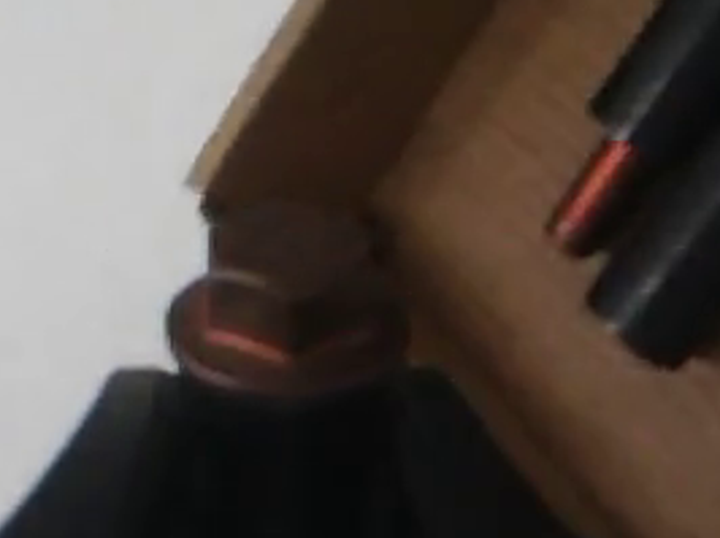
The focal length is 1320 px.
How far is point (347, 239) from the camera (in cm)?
11.3
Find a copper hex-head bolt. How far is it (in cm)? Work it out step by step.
Pixel: (296, 312)
Endpoints: (177, 300), (399, 300)
Size in pixels = 399 − 177 = 222 px
True size ≈ 1.9 cm
Depth = focal length × true size ÷ size in pixels = 1320 × 1.9 ÷ 222 = 11.3 cm
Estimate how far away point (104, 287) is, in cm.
29.6
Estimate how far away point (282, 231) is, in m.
0.113
